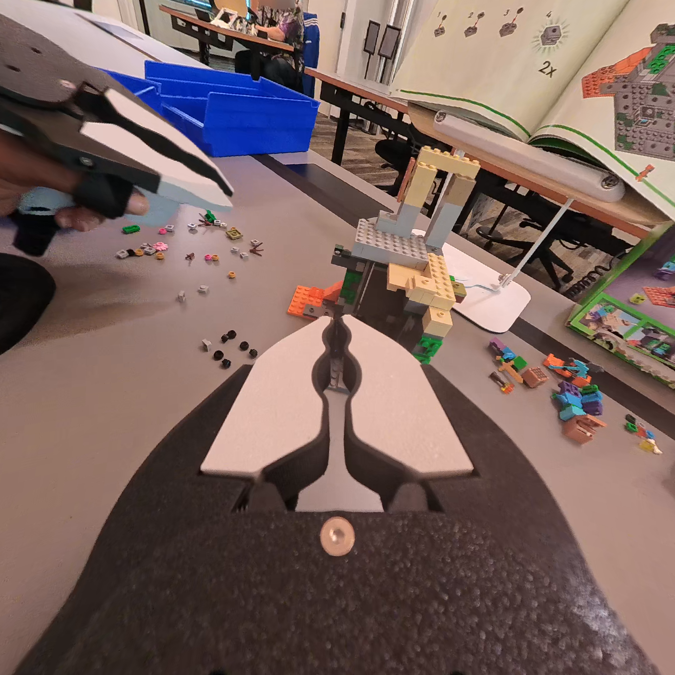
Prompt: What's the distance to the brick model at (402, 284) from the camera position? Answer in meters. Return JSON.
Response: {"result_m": 0.222}

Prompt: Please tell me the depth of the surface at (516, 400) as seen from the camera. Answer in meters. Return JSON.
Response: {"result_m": 0.283}

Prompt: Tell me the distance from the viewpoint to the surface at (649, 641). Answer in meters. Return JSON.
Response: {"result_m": 0.170}

